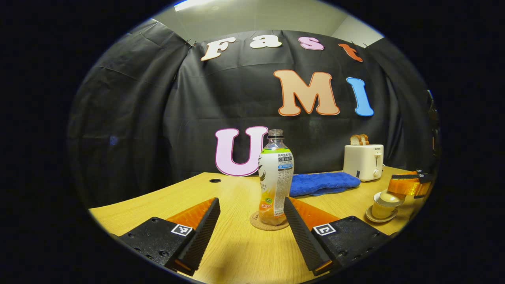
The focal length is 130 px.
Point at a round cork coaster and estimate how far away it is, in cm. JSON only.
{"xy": [257, 223], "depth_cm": 20.4}
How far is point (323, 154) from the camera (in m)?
0.590
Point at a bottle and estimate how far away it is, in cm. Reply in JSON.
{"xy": [276, 161], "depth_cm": 17.5}
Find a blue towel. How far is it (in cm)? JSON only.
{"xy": [316, 184], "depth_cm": 32.5}
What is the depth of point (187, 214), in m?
0.091
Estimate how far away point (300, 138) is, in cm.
60.1
